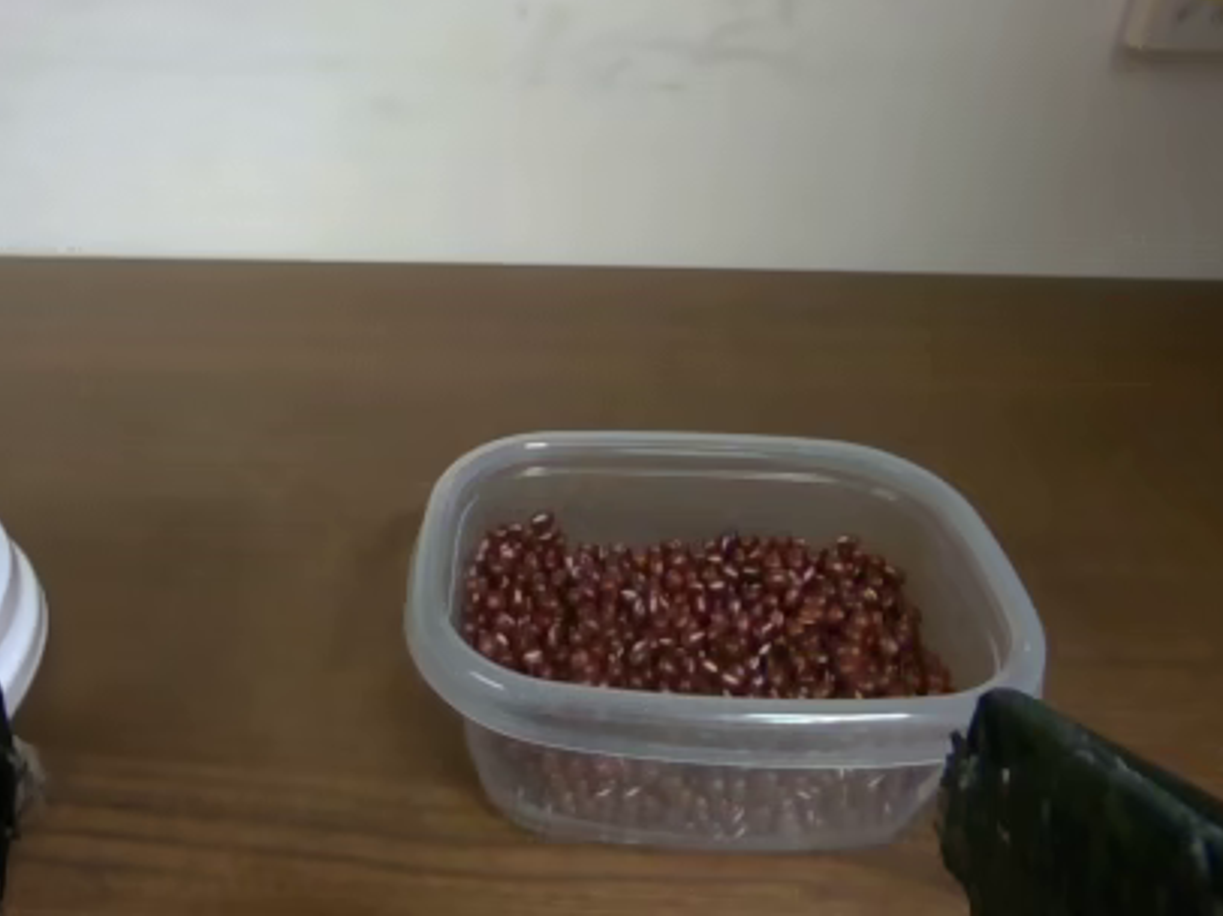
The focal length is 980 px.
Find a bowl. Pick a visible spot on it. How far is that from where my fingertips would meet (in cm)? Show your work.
Where the fingertips would meet: at (492, 731), depth ≈ 9.5 cm
Bowl: at (634, 766), depth ≈ 23.6 cm
Ahead = object depth - fingertip depth = 23.6 - 9.5 = 14.1 cm
Right of the fingertips ≈ 3.4 cm
Down from the fingertips ≈ 6.1 cm
Total distance = √(ahead² + right² + down²) = √(14.1² + 3.4² + 6.1²) = 15.7 cm
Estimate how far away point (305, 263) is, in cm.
62.3
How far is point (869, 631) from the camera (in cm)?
28.2
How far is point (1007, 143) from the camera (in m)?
0.576
